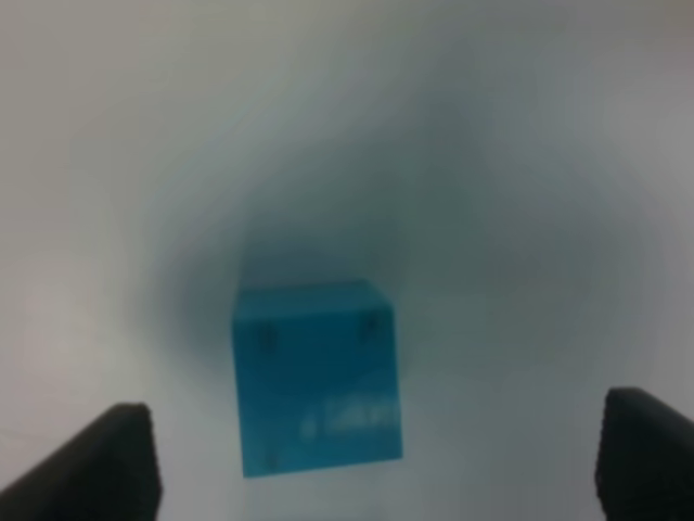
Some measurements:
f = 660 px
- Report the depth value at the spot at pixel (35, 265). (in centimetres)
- about 18.7 cm
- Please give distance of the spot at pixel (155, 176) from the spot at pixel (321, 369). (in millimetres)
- about 77 mm
